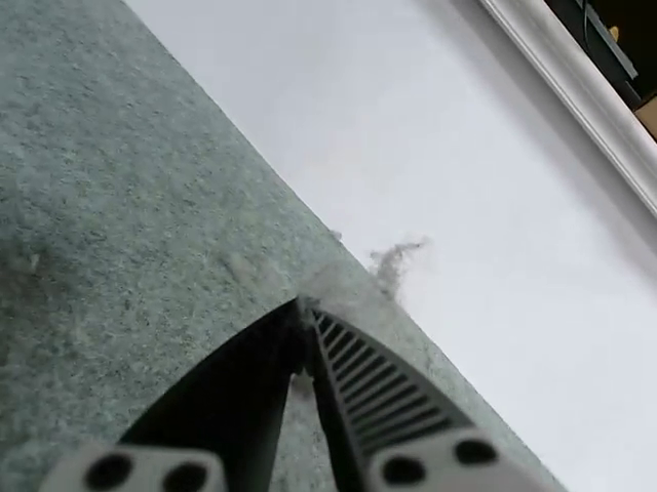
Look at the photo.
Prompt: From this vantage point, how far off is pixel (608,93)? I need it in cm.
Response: Somewhere near 37.4 cm.

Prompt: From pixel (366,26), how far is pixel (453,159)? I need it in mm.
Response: roughly 138 mm

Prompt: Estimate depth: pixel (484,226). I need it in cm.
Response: About 43.3 cm.

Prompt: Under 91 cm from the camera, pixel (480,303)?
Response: Yes.

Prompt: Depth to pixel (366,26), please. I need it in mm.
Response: 399 mm or so.

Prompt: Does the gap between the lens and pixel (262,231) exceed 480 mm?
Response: No.

